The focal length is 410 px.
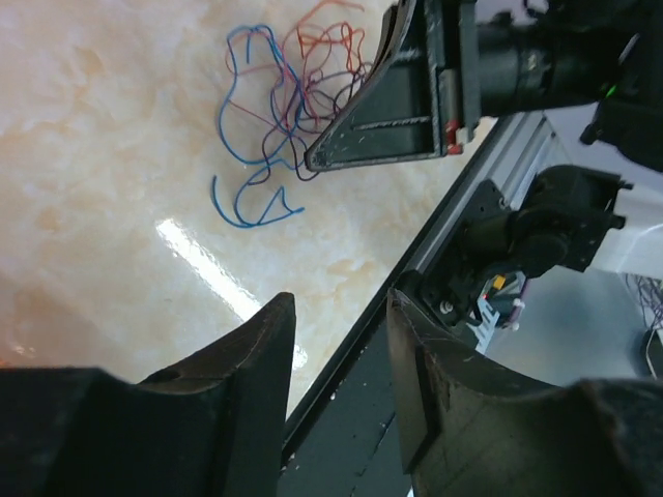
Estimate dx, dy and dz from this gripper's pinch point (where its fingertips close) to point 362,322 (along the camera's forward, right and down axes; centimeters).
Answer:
(21.0, 2.1, 4.6)

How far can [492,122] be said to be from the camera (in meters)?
0.536

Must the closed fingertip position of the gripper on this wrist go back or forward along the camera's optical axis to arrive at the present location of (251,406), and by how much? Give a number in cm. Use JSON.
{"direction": "back", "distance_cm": 7.2}

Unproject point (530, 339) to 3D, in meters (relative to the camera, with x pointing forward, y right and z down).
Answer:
(0.496, 0.239, 0.111)

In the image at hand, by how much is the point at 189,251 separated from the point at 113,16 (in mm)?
172

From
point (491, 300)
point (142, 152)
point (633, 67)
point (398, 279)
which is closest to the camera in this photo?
point (633, 67)

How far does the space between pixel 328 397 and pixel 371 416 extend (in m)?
0.046

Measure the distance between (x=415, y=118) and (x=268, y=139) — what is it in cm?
13.5

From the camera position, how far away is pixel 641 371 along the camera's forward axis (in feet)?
2.151

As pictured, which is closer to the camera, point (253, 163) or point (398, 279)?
point (253, 163)

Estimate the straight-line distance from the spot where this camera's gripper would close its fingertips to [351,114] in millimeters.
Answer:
142

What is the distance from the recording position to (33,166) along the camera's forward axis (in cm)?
23.9

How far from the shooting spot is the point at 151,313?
0.262 m

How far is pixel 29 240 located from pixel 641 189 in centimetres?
44.4

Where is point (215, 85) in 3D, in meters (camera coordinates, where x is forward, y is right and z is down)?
(0.315, -0.095, -0.128)

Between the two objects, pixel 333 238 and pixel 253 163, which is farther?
pixel 333 238

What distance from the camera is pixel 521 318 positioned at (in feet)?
1.614

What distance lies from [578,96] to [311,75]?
222 millimetres

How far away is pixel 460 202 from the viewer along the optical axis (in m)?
0.460

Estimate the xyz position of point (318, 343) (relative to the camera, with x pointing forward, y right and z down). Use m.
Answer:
(0.330, -0.015, 0.077)

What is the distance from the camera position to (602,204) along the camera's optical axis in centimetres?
32.9

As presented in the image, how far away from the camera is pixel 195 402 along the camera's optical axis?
4.8 cm

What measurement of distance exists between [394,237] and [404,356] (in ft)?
0.986

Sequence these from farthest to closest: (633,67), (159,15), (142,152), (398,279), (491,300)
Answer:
(491,300), (398,279), (159,15), (142,152), (633,67)

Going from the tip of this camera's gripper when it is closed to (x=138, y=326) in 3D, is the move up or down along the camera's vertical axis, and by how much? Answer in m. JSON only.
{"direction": "down", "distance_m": 0.030}

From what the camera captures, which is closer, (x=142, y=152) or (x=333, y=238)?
(x=142, y=152)

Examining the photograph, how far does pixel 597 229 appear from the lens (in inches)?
12.32
